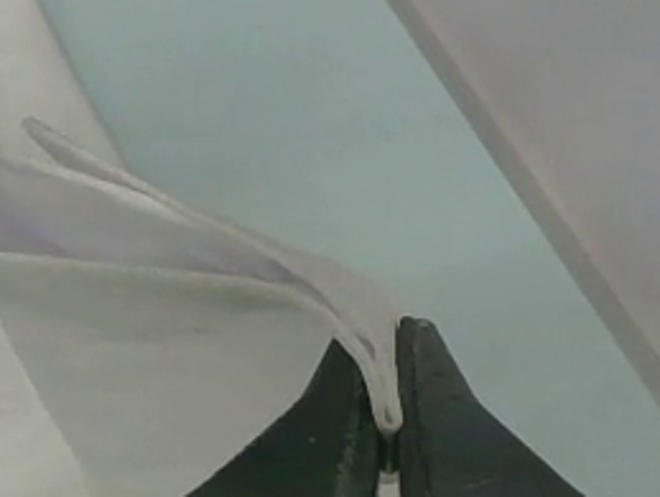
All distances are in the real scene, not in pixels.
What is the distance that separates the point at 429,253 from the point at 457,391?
0.437 meters

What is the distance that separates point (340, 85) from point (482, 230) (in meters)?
0.126

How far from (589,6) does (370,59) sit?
0.149 m

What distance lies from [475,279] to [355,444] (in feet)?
1.497

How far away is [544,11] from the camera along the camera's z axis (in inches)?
22.18

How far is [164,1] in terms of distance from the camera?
0.610 metres

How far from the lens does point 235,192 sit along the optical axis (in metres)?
0.540

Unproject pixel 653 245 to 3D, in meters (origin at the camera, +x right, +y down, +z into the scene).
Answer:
(0.176, -0.001, 0.531)

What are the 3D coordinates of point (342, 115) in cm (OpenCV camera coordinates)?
(0.8, -7.9, 59.1)

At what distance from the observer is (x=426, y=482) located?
8.6cm

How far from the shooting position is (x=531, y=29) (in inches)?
22.67

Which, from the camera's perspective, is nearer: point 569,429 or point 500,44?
point 569,429

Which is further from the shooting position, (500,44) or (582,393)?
(500,44)

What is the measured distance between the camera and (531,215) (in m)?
0.583

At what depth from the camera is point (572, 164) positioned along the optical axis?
57.4 cm

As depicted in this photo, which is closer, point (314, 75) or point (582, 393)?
point (582, 393)

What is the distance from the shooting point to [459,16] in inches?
24.87
